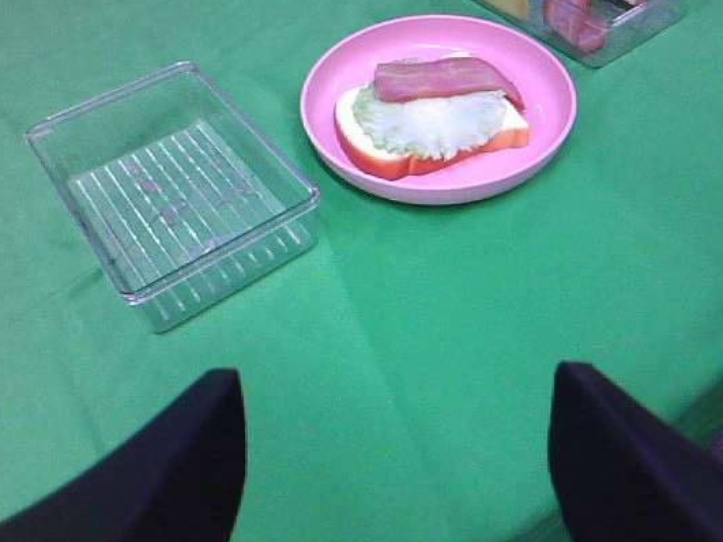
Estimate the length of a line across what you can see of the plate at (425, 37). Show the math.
Actual size ≈ 20.8 cm
Edges: (301, 109), (576, 109)
Apparent size = 576 − 301 = 275 px
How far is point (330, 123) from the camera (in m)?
0.530
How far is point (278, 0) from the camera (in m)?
0.675
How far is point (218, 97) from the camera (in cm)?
50.3
